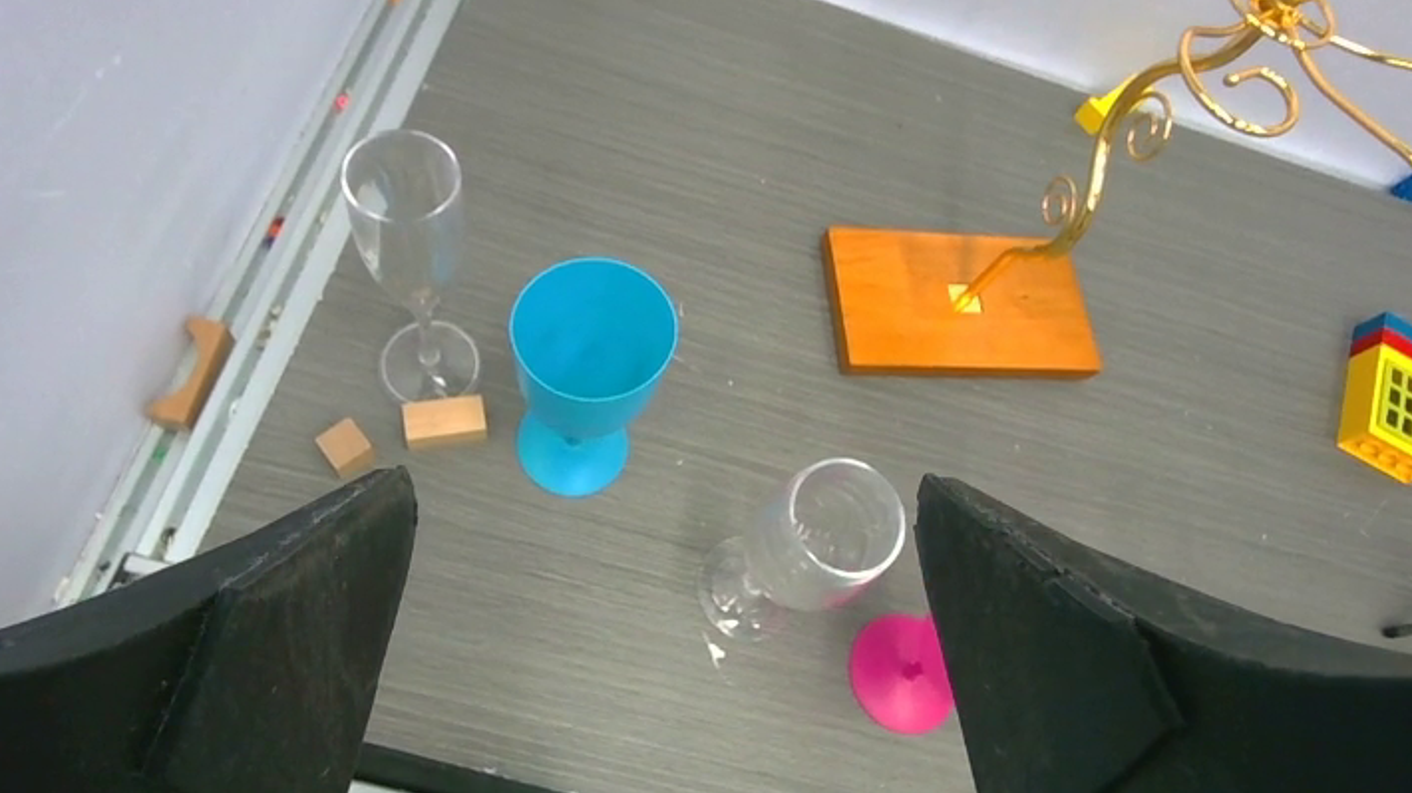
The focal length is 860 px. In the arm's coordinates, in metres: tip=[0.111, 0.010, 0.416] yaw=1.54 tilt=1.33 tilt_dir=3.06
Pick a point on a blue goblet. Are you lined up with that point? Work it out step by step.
Blue goblet: at (593, 320)
Spot straight below the gripper: (545, 704)
Offset right in the picture: about 0.009 m
Offset up in the picture: about 0.191 m
Picture right, in the arm's axes = (cos(yaw), sin(yaw)) = (cos(1.54), sin(1.54)) = (0.031, 1.000)
Picture up, in the arm's axes = (-sin(yaw), cos(yaw)) = (-1.000, 0.031)
Move = offset right * picture right + offset up * picture up = 0.009 * (0.031, 1.000) + 0.191 * (-1.000, 0.031) = (-0.191, 0.015) m
Goal = tip + move = (0.111, 0.010) + (-0.191, 0.015) = (-0.080, 0.025) m
Length of the move = sqrt((-0.191)^2 + 0.015^2) = 0.192 m
Lined up (within 0.02 m)? 0.192 >= 0.02, so no
